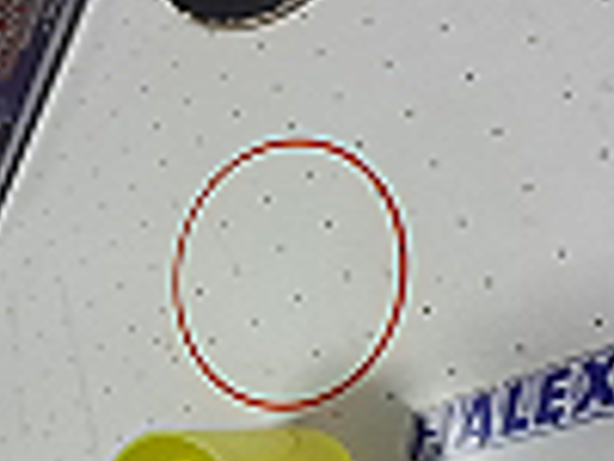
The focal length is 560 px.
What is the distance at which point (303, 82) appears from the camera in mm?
268

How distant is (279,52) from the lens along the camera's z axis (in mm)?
279

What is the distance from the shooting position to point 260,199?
270 millimetres

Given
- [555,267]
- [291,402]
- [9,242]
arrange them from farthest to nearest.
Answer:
[9,242] > [291,402] > [555,267]

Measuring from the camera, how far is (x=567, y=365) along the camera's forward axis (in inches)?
7.40

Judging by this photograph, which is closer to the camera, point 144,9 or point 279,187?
point 279,187

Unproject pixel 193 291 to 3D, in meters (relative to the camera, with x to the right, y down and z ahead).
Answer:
(-0.058, 0.032, 0.284)

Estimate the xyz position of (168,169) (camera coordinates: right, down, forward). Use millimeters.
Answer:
(-77, -34, 308)

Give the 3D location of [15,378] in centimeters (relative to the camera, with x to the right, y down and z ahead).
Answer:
(-18.8, 9.5, 35.1)

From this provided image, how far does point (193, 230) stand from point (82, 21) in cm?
18.7

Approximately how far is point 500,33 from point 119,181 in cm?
22.1

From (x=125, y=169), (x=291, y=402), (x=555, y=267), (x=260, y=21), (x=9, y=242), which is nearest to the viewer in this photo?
(x=555, y=267)

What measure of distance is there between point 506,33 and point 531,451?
15.5 centimetres

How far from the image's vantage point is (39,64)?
37.1cm

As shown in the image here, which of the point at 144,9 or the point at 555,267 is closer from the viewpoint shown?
the point at 555,267

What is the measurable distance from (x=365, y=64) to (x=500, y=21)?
59mm

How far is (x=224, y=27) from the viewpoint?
303 mm

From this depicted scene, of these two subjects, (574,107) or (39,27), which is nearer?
(574,107)

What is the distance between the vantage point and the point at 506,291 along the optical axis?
0.20 meters

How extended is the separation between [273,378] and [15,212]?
9.53 inches

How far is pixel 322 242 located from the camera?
248 mm

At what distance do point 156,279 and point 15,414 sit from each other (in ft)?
0.48

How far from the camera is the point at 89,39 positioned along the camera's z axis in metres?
0.37
